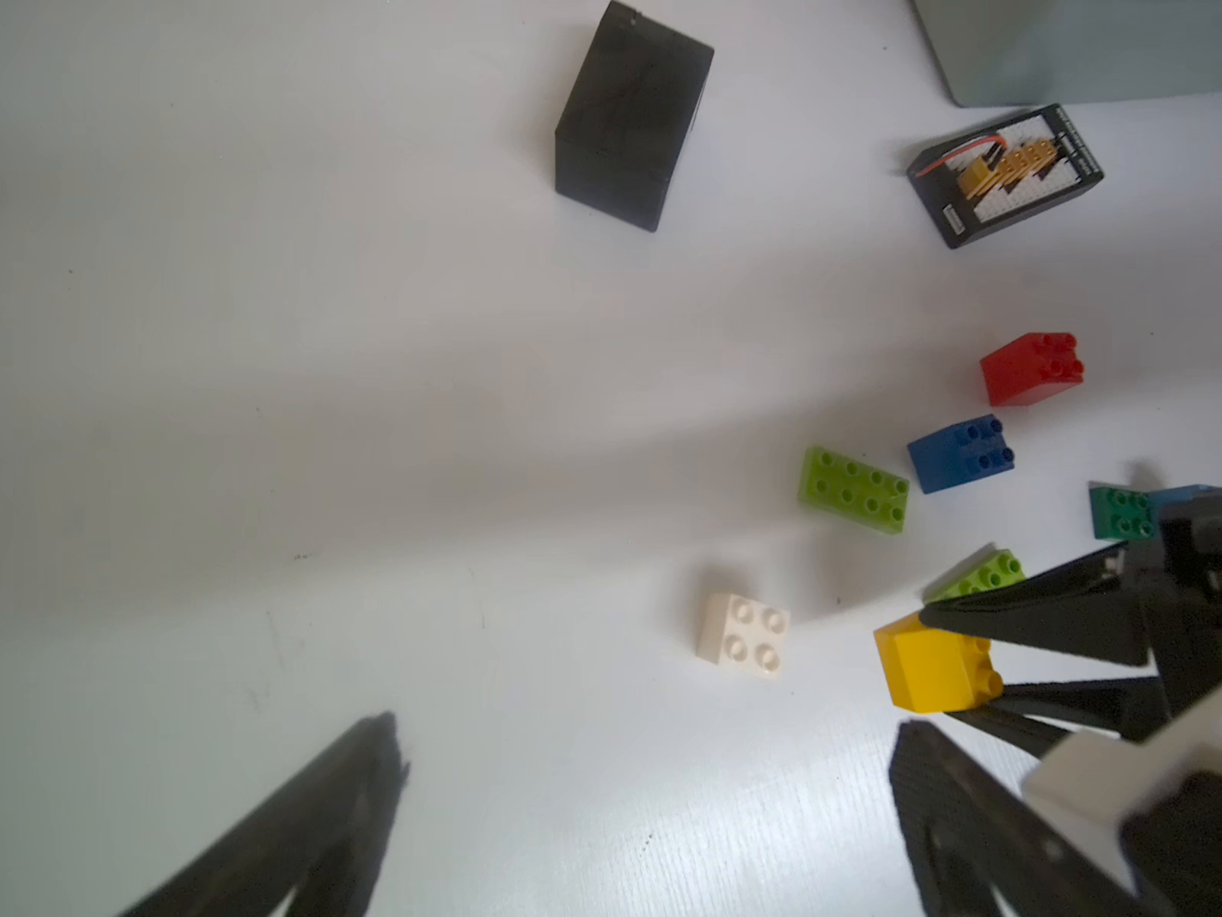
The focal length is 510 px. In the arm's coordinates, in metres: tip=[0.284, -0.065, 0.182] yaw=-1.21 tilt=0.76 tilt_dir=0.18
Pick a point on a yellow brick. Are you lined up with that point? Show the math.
Yellow brick: at (941, 673)
Where the gripper would land if lowered vertically: (590, 660)
Gap right in the image ~ 0.136 m
Gap up in the image ~ 0.000 m
Image right, in the arm's axes = (cos(yaw), sin(yaw)) = (cos(-1.21), sin(-1.21)) = (0.353, -0.936)
Image up, in the arm's axes = (-sin(yaw), cos(yaw)) = (0.936, 0.353)
Move = gap right * image right + gap up * image up = 0.136 * (0.353, -0.936) + 0.000 * (0.936, 0.353) = (0.048, -0.127) m
New position = tip + move = (0.284, -0.065) + (0.048, -0.127) = (0.332, -0.192) m
Distance to move = sqrt(0.048**2 + (-0.127)**2) = 0.136 m
Lined up (within 0.02 m)? 0.136 >= 0.02, so no
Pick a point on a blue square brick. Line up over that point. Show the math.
Blue square brick: at (961, 453)
Where the gripper would land if lowered vertically: (590, 660)
Gap right in the image ~ 0.203 m
Gap up in the image ~ 0.102 m
Image right, in the arm's axes = (cos(yaw), sin(yaw)) = (cos(-1.21), sin(-1.21)) = (0.353, -0.936)
Image up, in the arm's axes = (-sin(yaw), cos(yaw)) = (0.936, 0.353)
Move = gap right * image right + gap up * image up = 0.203 * (0.353, -0.936) + 0.102 * (0.936, 0.353) = (0.167, -0.154) m
New position = tip + move = (0.284, -0.065) + (0.167, -0.154) = (0.451, -0.219) m
Distance to move = sqrt(0.167**2 + (-0.154)**2) = 0.227 m
Lined up before the move (within 0.02 m)? 0.227 >= 0.02, so no
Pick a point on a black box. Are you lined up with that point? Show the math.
Black box: at (645, 68)
Where the gripper would land if lowered vertically: (590, 660)
Gap right in the image ~ 0.020 m
Gap up in the image ~ 0.306 m
Image right, in the arm's axes = (cos(yaw), sin(yaw)) = (cos(-1.21), sin(-1.21)) = (0.353, -0.936)
Image up, in the arm's axes = (-sin(yaw), cos(yaw)) = (0.936, 0.353)
Move = gap right * image right + gap up * image up = 0.020 * (0.353, -0.936) + 0.306 * (0.936, 0.353) = (0.293, 0.089) m
New position = tip + move = (0.284, -0.065) + (0.293, 0.089) = (0.577, 0.024) m
Distance to move = sqrt(0.293**2 + 0.089**2) = 0.306 m
Lined up (within 0.02 m)? 0.306 >= 0.02, so no
